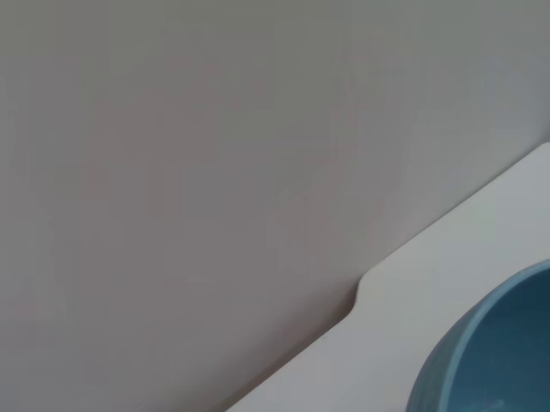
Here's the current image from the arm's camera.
I'd like the distance from the camera to the point at (223, 154). Give it in mm. Tell me briefly. -> Looks like 307 mm.
From this vantage point, how far off is the point at (511, 63)? Give it in mm. Answer in a sentence. -> Its depth is about 537 mm.
Okay, the point at (95, 184) versus the point at (498, 169): which one's closer to the camera? Answer in a sentence. -> It's the point at (95, 184).
How far apart are the point at (223, 154) and the point at (511, 63) in real space, point to point? Give it in mm. Tell me briefly. -> About 375 mm apart.
checking depth order, the point at (384, 289) or the point at (240, 23) nearer the camera? Tell me briefly. -> Closer: the point at (240, 23)
Where along the depth axis is the point at (505, 249), counting from the camera? Give it in mm. Tell me briefly. -> 491 mm from the camera.
